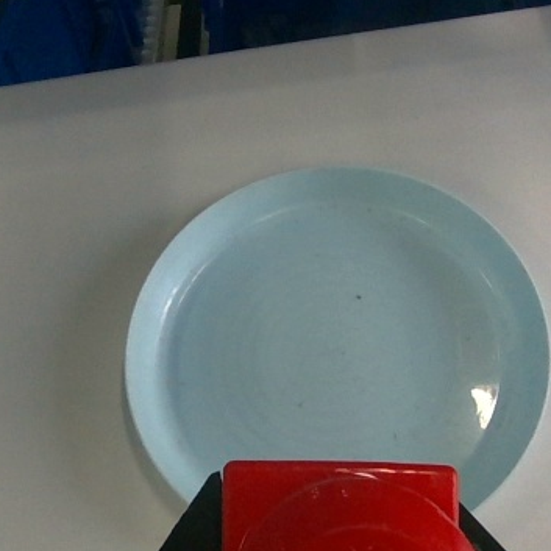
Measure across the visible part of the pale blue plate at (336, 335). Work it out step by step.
True size ≈ 18.5 cm
Edges: (129, 330), (546, 341)
Size in pixels = sqrt((546 - 129)^2 + (341 - 330)^2) = 417 px
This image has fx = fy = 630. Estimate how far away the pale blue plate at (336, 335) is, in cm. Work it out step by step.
Depth = focal length * true size / size in pixels = 630 * 18.5 / 417 = 27.9 cm
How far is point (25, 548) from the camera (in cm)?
26.9
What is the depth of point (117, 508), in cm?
27.1
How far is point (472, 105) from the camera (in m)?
0.341
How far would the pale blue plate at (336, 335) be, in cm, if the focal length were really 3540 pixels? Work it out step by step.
Depth = focal length * true size / size in pixels = 3540 * 18.5 / 417 = 157.1 cm
